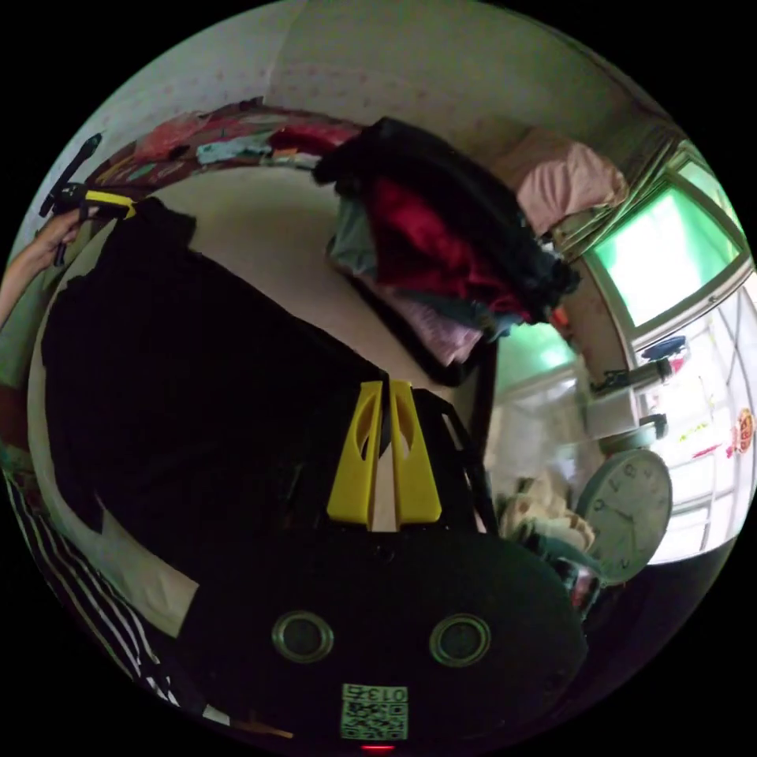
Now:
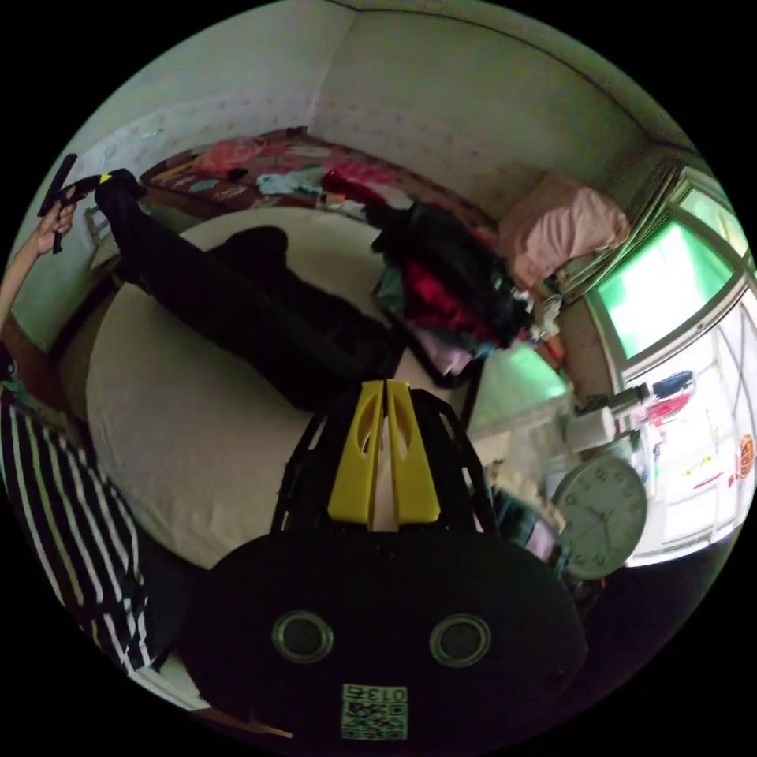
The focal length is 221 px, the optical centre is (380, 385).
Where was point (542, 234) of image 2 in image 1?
[534, 189]
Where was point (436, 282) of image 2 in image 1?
[433, 214]
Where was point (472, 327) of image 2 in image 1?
[492, 293]
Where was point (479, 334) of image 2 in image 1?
[501, 304]
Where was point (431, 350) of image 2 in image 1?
[423, 330]
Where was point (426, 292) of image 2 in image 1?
[413, 230]
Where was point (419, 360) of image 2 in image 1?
[407, 347]
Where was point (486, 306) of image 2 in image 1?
[516, 258]
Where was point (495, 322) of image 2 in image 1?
[528, 284]
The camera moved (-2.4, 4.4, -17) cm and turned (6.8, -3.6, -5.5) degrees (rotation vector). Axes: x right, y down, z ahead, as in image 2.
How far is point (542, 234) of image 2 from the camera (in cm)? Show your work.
Match in image 1: (534, 189)
Lens distortion: too large to triangulate
Estimated depth ≈ 92.2 cm
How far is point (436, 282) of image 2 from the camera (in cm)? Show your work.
Match in image 1: (433, 214)
Lens distortion: too large to triangulate
Estimated depth ≈ 35.0 cm
